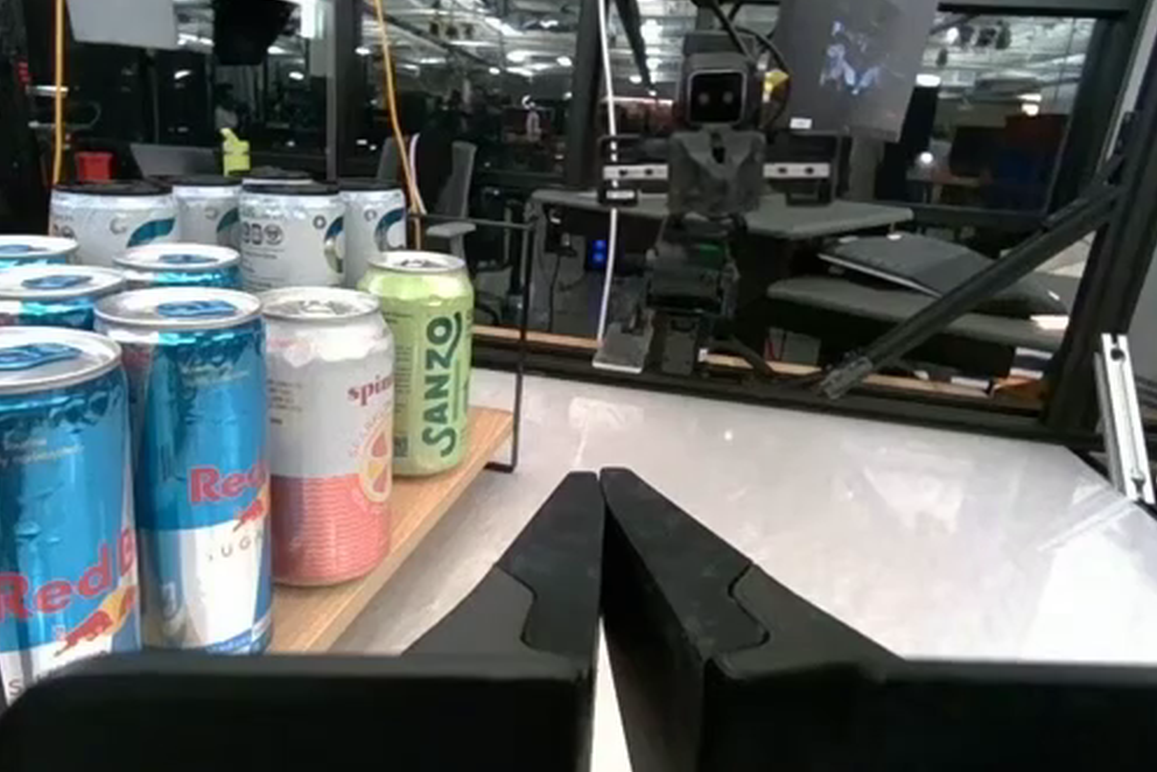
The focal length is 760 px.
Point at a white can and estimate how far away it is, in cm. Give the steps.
Pixel: (292, 246)
Endpoints: (241, 237), (341, 237)
Size in the image = 341 − 241 = 100 px
Actual size ≈ 5.4 cm
Distance from the camera = focal length × actual size ÷ size in the image = 760 × 5.4 ÷ 100 = 41.0 cm
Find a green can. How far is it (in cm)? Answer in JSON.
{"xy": [416, 281], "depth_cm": 39.5}
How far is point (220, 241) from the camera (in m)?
0.425
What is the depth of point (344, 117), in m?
3.409
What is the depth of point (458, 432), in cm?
43.0
